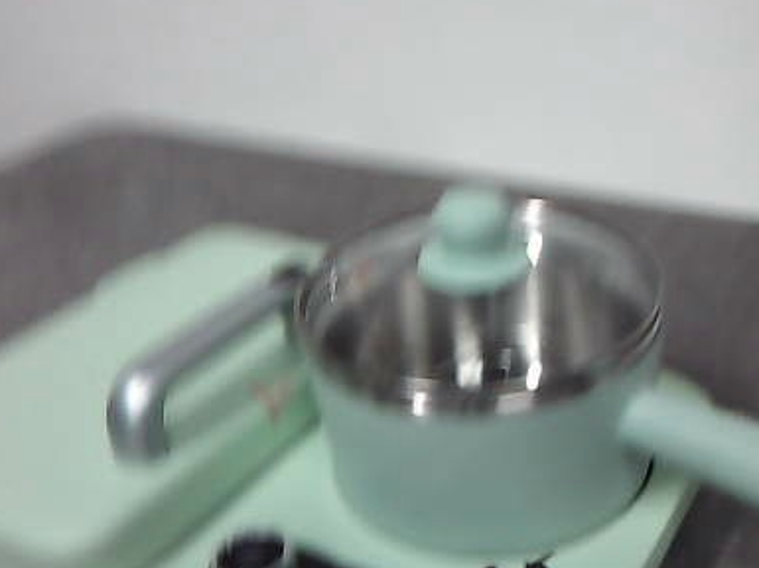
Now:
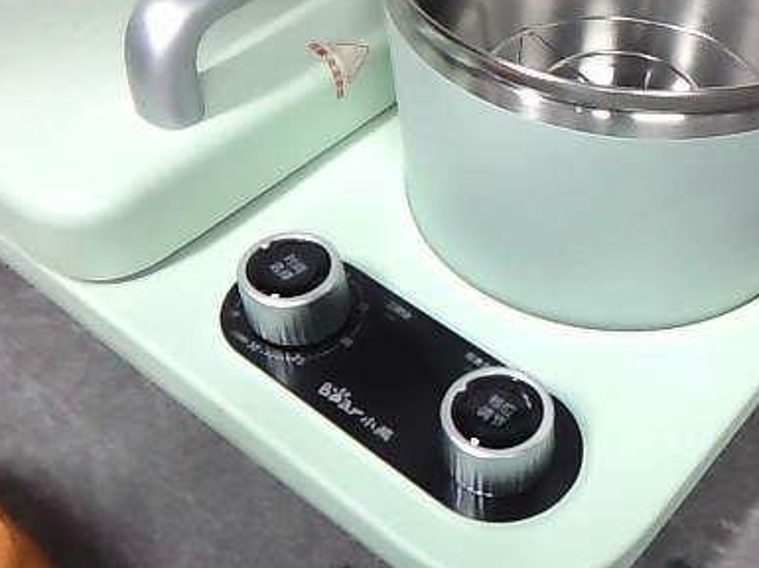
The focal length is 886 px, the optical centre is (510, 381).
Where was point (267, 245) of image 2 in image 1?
[230, 539]
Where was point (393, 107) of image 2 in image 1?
[318, 420]
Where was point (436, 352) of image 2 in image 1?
out of view
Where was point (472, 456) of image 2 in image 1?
out of view
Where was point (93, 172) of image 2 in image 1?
[87, 506]
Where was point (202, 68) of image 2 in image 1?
[167, 414]
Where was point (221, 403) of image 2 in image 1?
out of view
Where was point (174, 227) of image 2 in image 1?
[153, 539]
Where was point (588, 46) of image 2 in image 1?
[461, 352]
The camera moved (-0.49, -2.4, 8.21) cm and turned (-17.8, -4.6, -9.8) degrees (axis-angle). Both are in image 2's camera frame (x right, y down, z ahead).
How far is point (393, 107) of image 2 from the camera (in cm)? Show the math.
Same point in image 1: (318, 420)
Lens distortion: small
Without the rotation = (318, 420) rotated by (17.8, 4.6, 9.8) degrees = (405, 113)
Parallax in x = 405 − 393 = 12 px
Pixels from centre = 405 − 510 = -105 px
Depth = (focal length × move right − pixels from centre × move ahead) ÷ parallax = (886 × (-0.49) − (-105) × 8.21) ÷ 12 = (-434.14 − (-862.05)) ÷ 12 = 427.91 ÷ 12 = 35.7 cm
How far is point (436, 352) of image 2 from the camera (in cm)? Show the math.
Same point in image 1: out of view, so can't triangulate
Estimated depth ≈ 28.6 cm
